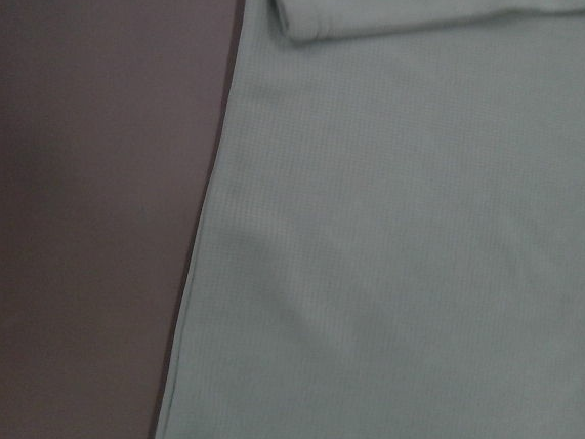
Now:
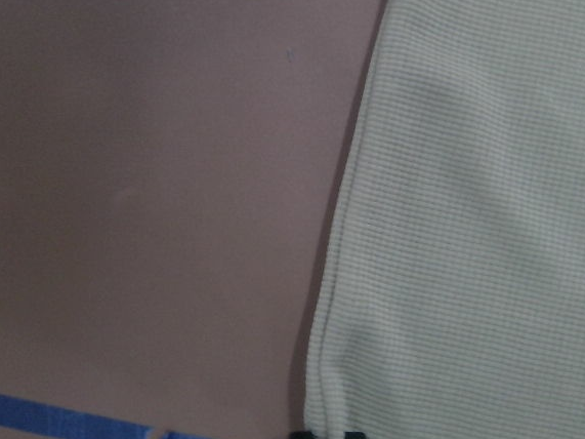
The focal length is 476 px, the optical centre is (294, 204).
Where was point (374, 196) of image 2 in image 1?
[204, 315]
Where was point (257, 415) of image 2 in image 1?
out of view
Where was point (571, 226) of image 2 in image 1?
[344, 327]
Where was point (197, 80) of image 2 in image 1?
[67, 236]
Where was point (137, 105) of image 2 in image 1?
[20, 257]
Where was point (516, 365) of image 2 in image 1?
[309, 428]
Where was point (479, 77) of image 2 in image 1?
[279, 225]
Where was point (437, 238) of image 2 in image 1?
[251, 342]
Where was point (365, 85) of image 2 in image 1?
[196, 234]
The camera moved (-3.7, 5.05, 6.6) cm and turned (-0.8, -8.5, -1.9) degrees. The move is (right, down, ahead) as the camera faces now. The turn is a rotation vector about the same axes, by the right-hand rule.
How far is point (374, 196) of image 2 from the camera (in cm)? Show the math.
Same point in image 1: (204, 315)
Lens distortion: small
With the camera's turn undone = (204, 315) rotated by (0.8, 8.5, 1.9) degrees = (272, 304)
Disparity in y = 304 - 196 = 108 px
Pixels from centre = 304 - 204 = 100 px
Depth = (focal length * move down - pixels from centre * move ahead) / disparity = (476 * 5.05 - 100 * 6.6) / 108 = (2403.8 - 660) / 108 = 1743.8 / 108 = 16.1 cm
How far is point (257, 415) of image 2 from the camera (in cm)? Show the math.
Same point in image 1: out of view, so can't triangulate
Estimated depth ~ 15.6 cm
